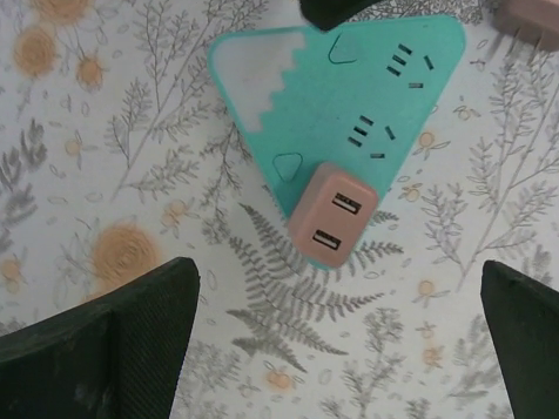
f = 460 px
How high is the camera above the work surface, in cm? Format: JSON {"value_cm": 27.9}
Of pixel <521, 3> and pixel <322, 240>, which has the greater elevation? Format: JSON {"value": "pixel <322, 240>"}
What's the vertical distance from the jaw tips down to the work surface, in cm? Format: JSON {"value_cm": 13.1}
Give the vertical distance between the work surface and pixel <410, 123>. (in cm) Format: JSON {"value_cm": 3.0}
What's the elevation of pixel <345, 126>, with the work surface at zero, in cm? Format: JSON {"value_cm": 3.5}
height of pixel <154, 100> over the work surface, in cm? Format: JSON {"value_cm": 0.0}
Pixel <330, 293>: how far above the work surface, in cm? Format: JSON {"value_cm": 0.0}
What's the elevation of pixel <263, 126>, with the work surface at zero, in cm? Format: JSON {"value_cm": 4.3}
